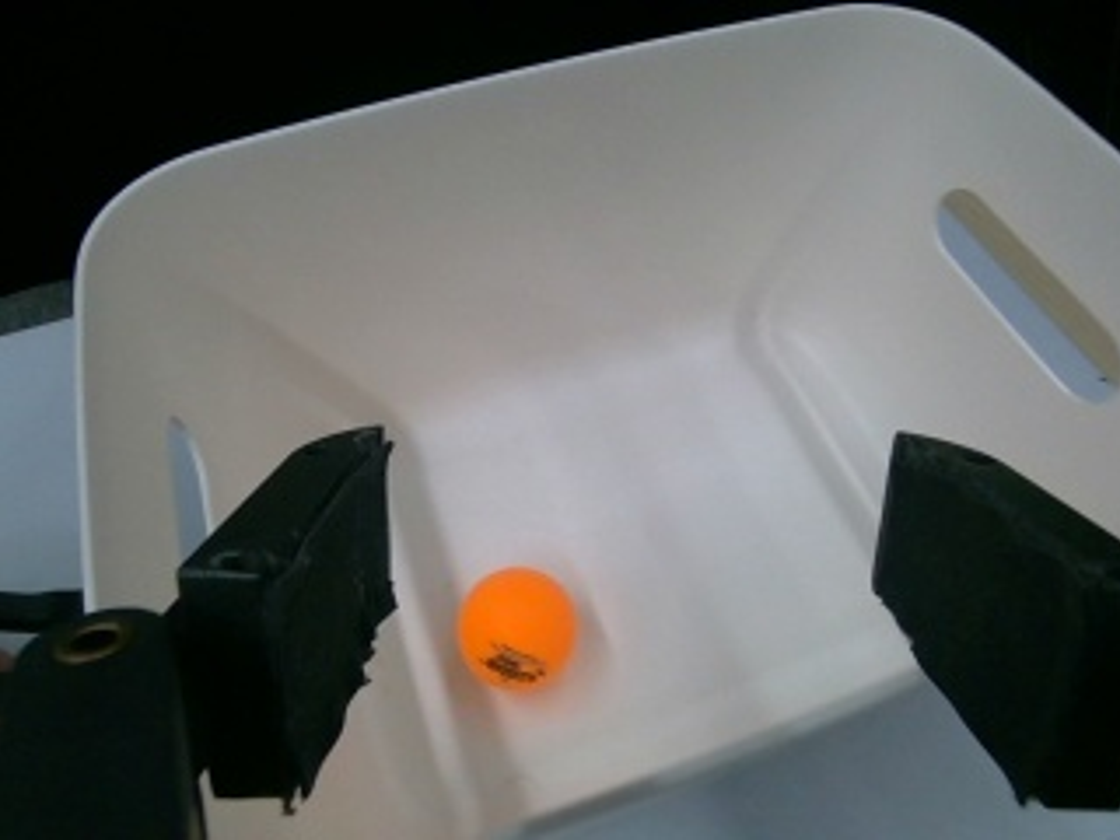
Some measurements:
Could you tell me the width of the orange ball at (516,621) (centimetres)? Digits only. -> 3.8
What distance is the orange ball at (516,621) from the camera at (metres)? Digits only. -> 0.243
